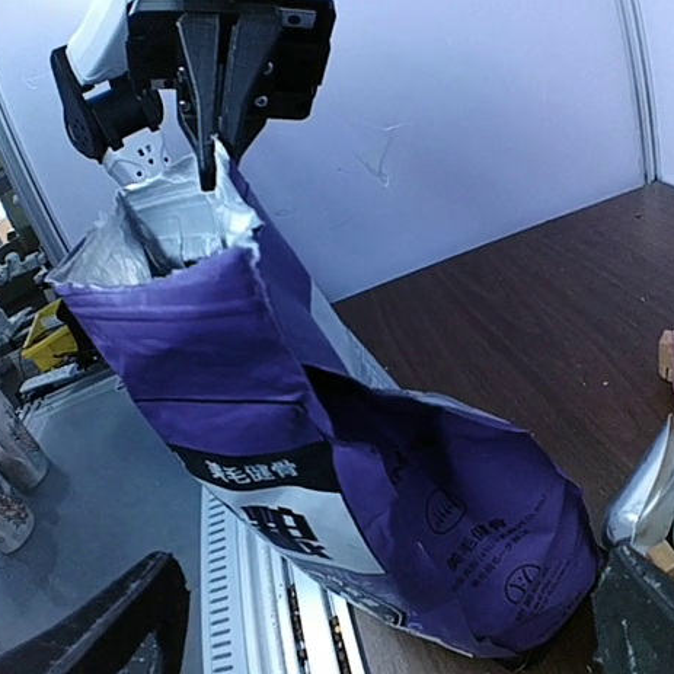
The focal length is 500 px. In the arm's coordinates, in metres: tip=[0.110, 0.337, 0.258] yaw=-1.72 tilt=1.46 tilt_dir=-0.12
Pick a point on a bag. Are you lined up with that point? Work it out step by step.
Bag: at (419, 505)
Spot straight below the gripper: below the image
Gap right in the image ≈ -0.004 m
Gap up in the image ≈ 0.066 m
Image right, in the arm's axes = (cos(yaw), sin(yaw)) = (cos(-1.72), sin(-1.72)) = (-0.149, -0.989)
Image up, in the arm's axes = (-sin(yaw), cos(yaw)) = (0.989, -0.149)
Move = gap right × image right + gap up × image up = -0.004 × (-0.149, -0.989) + 0.066 × (0.989, -0.149) = (0.066, -0.006) m
Goal = tip + move = (0.110, 0.337) + (0.066, -0.006) = (0.176, 0.331) m
Length of the move = √(0.066² + (-0.006)²) = 0.066 m
Lined up (within 0.02 m)? 0.066 ≥ 0.02, so no
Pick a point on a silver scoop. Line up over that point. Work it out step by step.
Silver scoop: at (642, 513)
Spot straight below the gripper: below the image
Gap right in the image ≈ 0.121 m
Gap up in the image ≈ 0.128 m
Image right, in the arm's axes = (cos(yaw), sin(yaw)) = (cos(-1.72), sin(-1.72)) = (-0.149, -0.989)
Image up, in the arm's axes = (-sin(yaw), cos(yaw)) = (0.989, -0.149)
Move = gap right × image right + gap up × image up = 0.121 × (-0.149, -0.989) + 0.128 × (0.989, -0.149) = (0.109, -0.139) m
Goal = tip + move = (0.110, 0.337) + (0.109, -0.139) = (0.219, 0.198) m
Length of the move = √(0.109² + (-0.139)²) = 0.177 m
Lined up before moving (within 0.02 m)? 0.177 ≥ 0.02, so no
